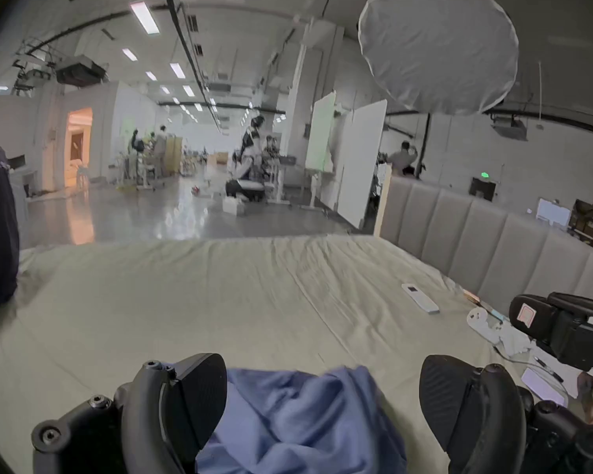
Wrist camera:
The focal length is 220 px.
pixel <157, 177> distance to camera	5.34 m.
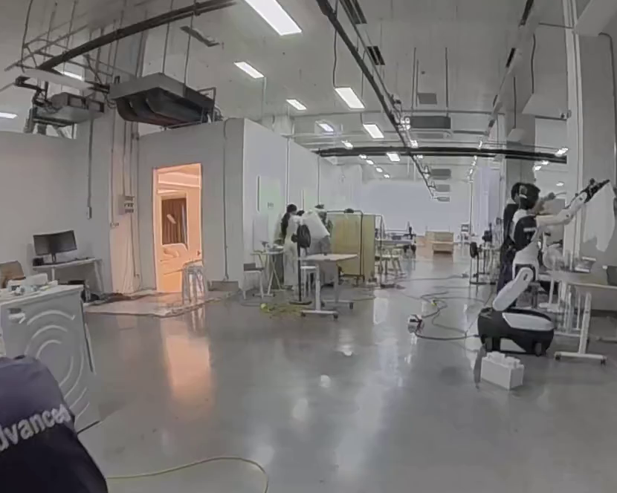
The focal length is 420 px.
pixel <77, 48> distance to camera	5.14 m.
